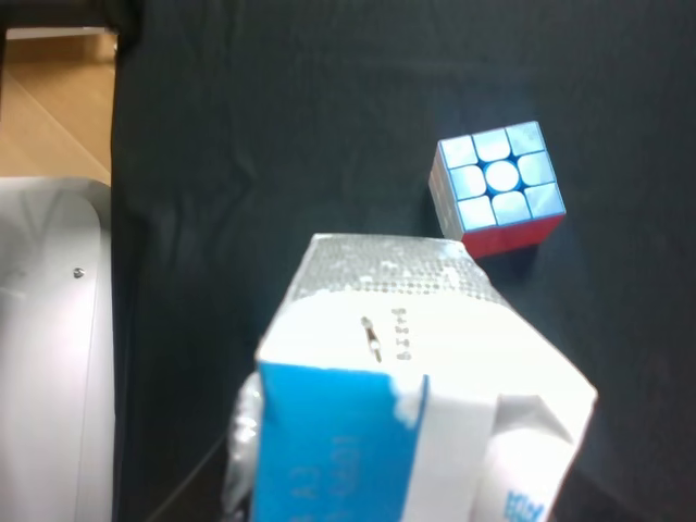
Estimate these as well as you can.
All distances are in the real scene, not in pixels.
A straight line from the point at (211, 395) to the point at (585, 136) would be 28.8 centimetres long.
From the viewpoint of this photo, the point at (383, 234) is 41.1 centimetres away.
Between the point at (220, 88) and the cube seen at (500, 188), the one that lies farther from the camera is the point at (220, 88).
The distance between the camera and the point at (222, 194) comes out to 41.8 centimetres.
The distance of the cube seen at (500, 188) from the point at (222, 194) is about 17.4 centimetres.
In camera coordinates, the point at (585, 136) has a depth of 43.6 centimetres.
